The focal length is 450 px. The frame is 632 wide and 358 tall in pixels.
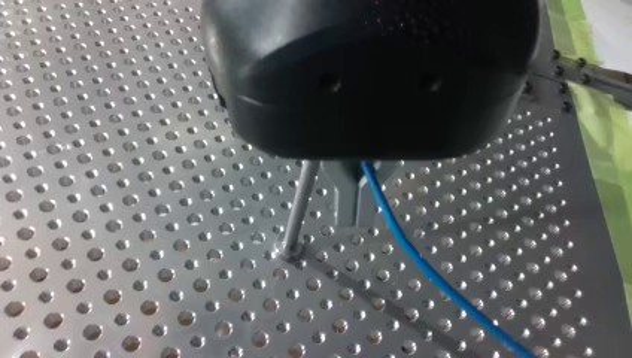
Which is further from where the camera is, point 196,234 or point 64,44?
point 64,44

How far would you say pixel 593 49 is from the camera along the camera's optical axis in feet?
1.683

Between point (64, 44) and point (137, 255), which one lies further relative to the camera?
point (64, 44)

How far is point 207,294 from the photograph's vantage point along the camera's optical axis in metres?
0.250

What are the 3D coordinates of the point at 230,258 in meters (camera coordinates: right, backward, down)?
(-0.053, -0.266, 0.039)

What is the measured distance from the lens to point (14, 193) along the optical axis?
265 mm

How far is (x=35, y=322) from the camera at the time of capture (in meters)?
0.223

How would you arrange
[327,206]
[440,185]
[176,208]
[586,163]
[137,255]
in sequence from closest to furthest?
[137,255]
[176,208]
[327,206]
[440,185]
[586,163]

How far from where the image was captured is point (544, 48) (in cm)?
49.4

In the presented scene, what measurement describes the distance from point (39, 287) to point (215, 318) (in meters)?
0.091

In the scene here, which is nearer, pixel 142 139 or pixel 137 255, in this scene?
pixel 137 255

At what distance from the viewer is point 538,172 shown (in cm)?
36.7

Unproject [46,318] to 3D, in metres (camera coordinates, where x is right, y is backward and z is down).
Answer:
(-0.137, -0.227, 0.063)

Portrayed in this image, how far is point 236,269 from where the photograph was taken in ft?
0.861

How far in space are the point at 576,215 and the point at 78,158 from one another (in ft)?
1.162

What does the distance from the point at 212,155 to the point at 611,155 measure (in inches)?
13.40

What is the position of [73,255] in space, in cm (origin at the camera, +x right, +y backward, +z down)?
(-13.5, -24.8, 3.4)

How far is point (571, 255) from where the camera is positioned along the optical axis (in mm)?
319

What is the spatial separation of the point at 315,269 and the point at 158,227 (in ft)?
0.316

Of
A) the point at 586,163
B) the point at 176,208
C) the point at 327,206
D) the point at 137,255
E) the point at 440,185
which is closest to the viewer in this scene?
the point at 137,255

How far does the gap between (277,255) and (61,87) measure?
0.655ft

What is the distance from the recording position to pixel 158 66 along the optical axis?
1.163 feet

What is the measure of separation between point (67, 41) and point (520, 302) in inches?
14.87
